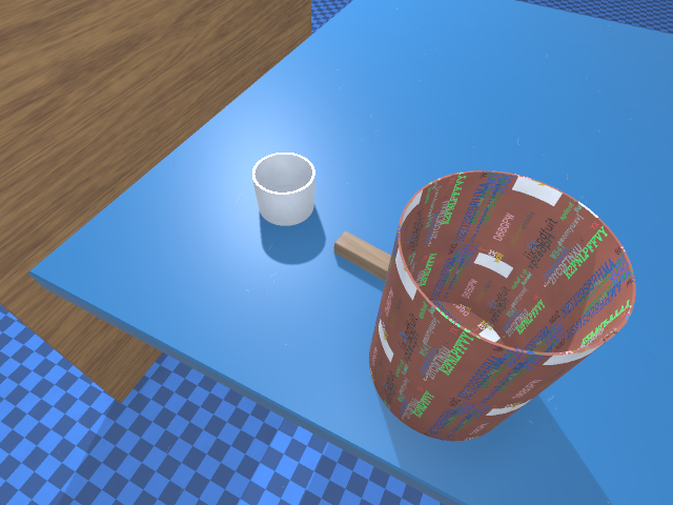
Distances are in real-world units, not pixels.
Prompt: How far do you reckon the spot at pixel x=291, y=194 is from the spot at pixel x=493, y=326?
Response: 0.240 m

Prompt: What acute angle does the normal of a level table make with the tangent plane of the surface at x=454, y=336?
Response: 0 degrees

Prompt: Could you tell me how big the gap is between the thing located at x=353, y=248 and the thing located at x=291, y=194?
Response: 0.053 m

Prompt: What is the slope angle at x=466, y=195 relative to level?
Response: 90 degrees

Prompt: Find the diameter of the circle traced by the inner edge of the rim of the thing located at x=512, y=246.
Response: 0.130 m

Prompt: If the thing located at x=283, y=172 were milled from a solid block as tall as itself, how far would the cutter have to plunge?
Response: 0.045 m

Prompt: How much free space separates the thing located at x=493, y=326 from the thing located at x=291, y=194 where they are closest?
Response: 0.148 m

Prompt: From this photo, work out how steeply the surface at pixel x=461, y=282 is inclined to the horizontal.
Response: 90 degrees

